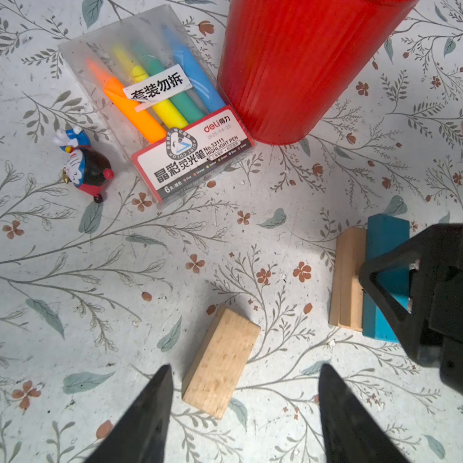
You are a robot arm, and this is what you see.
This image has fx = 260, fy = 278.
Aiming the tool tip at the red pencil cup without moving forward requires 3.4 cm to the right and 10.9 cm up.
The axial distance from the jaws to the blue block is 12.1 cm.
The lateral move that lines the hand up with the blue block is 11.4 cm to the right.
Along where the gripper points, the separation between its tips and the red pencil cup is 11.7 cm.
